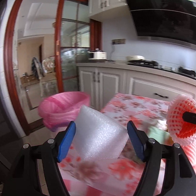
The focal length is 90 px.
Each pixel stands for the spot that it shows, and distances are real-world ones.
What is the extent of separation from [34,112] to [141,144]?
1.96 meters

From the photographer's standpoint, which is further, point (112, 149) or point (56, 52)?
point (56, 52)

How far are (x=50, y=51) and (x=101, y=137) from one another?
203.42 inches

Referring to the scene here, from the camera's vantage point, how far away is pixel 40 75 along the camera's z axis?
2.13m

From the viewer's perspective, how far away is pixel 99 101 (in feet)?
3.97

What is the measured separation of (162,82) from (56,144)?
783 millimetres

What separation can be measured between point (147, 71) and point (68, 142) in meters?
0.75

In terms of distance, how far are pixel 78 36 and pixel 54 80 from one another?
4.615 feet

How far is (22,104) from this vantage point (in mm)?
1797

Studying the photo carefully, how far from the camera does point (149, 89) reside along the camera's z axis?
0.70m

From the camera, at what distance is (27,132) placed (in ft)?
3.18

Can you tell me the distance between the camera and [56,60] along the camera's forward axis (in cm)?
114.1

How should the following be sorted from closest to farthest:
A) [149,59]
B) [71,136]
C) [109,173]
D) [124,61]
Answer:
[71,136], [109,173], [149,59], [124,61]

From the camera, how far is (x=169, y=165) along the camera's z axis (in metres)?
0.05

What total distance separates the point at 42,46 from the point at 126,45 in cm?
468.1

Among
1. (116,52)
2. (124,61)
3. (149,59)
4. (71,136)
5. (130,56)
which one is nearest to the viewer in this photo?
(71,136)

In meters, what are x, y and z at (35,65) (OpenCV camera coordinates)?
(-1.592, -0.838, 1.899)

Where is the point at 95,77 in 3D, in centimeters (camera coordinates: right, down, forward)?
(-3.5, -24.7, 112.5)

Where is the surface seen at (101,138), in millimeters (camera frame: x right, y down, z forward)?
(4, 47, 101)

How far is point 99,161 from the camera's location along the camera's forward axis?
21.4 cm

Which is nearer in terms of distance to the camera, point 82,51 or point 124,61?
point 124,61

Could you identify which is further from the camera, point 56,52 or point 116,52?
point 116,52

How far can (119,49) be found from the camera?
1.33 m
